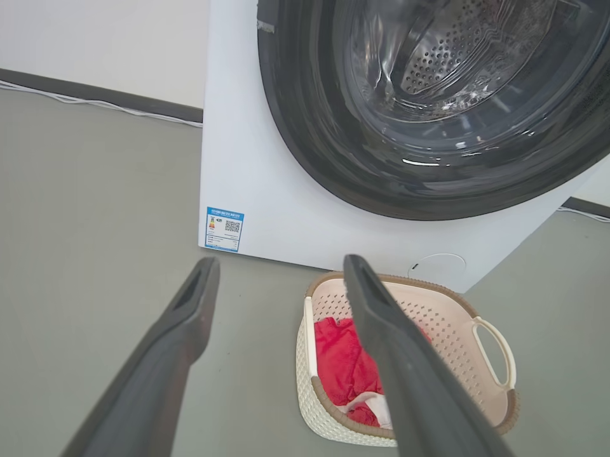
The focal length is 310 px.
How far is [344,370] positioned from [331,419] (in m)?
0.127

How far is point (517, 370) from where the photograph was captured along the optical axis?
2.190ft

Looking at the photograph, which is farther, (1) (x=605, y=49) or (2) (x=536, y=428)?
(2) (x=536, y=428)

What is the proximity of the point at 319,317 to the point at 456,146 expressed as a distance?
0.358 m

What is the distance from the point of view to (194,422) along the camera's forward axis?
0.424 m

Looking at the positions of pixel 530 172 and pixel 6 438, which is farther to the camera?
pixel 530 172

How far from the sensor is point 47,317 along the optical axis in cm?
46.9

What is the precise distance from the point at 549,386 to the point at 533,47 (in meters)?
0.667

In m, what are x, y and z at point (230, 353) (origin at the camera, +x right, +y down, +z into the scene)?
(-0.126, 0.212, 0.511)

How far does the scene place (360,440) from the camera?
1.390 ft

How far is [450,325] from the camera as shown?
22.95 inches

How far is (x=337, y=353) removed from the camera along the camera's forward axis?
1.725 feet

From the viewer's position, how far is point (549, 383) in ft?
2.207

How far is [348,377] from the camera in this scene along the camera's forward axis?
1.652ft

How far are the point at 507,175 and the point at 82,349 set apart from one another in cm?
72.3

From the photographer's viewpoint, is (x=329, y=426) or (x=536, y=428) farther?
(x=536, y=428)

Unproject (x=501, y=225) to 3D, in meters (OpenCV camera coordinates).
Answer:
(0.382, -0.005, 0.626)

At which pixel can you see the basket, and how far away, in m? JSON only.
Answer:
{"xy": [447, 317], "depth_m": 0.589}
